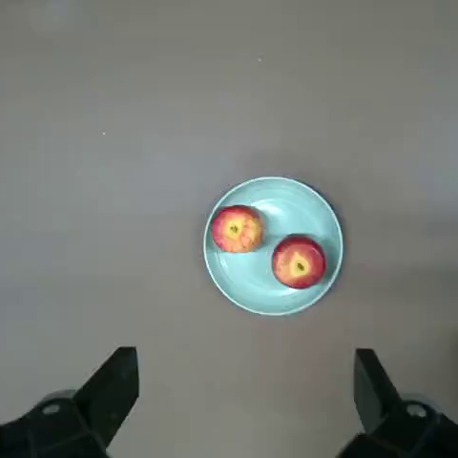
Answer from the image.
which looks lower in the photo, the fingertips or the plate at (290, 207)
the fingertips
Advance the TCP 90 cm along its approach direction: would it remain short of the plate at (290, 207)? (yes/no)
no
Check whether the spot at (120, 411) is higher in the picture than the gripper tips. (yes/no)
no
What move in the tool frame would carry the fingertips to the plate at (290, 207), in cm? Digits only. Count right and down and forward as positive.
(3.5, -4.0, 39.4)
